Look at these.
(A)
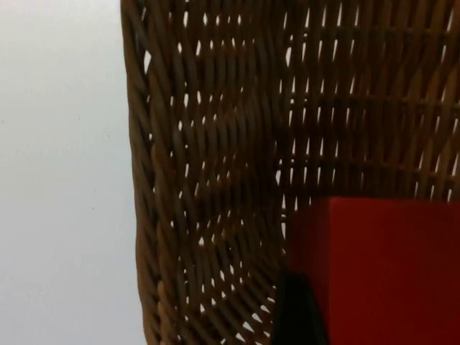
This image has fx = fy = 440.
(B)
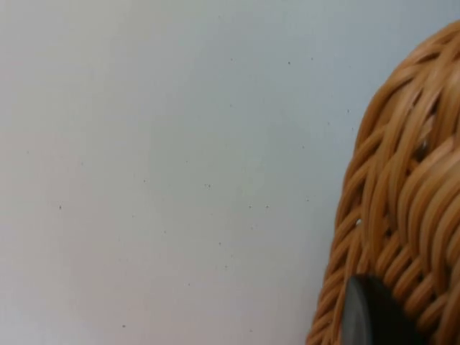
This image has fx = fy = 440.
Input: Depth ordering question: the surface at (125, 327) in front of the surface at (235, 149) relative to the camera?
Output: Yes
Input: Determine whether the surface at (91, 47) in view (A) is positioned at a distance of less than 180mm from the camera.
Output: No
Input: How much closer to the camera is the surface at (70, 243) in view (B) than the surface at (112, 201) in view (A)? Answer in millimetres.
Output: 39mm
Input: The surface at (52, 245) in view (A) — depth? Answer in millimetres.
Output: 268mm
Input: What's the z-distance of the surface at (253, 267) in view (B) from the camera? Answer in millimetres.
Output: 289mm
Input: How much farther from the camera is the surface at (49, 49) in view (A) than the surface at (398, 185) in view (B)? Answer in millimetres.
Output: 167mm
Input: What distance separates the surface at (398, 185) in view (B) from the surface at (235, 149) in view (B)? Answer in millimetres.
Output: 186mm
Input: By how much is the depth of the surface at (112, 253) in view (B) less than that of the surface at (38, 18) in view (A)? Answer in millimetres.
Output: 42mm
